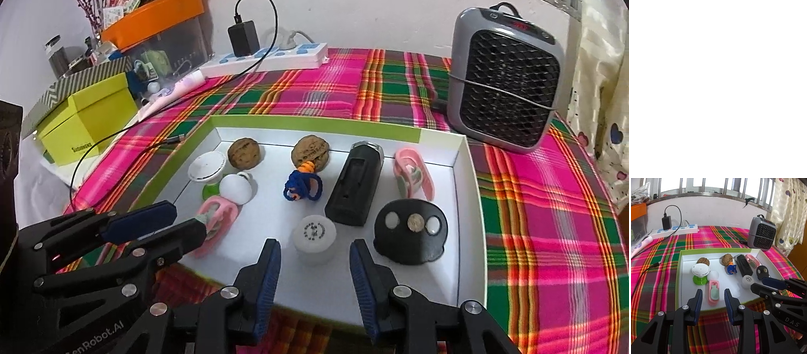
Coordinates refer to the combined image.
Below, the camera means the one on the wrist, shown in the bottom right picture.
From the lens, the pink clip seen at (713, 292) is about 14 cm away.
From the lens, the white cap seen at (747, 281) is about 16 cm away.
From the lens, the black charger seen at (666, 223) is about 29 cm away.
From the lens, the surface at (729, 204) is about 44 cm away.
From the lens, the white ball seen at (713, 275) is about 16 cm away.
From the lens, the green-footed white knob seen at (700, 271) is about 15 cm away.
